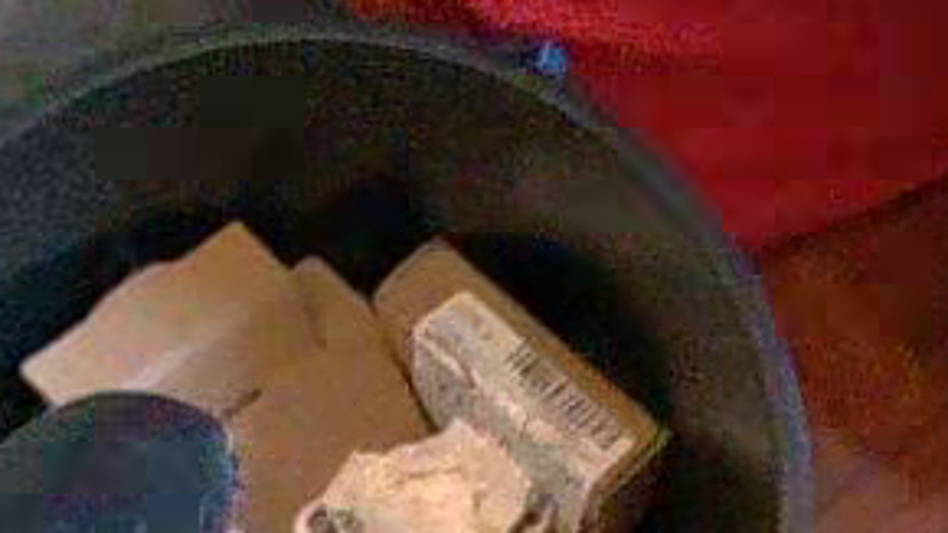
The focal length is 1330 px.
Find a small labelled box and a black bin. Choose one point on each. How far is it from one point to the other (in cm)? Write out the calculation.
Small labelled box: pixel (527, 400), depth ≈ 51.5 cm
Black bin: pixel (295, 518), depth ≈ 51.2 cm
Difference across the image ≈ 10.0 cm
Depth difference = 51.5 − 51.2 = 0.3 cm
Straight-line distance = √(difference across the image² + depth difference²) = √(10.0² + 0.3²) = 10.0 cm
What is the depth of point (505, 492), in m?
0.526
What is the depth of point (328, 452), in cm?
52.4
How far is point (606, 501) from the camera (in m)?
0.505
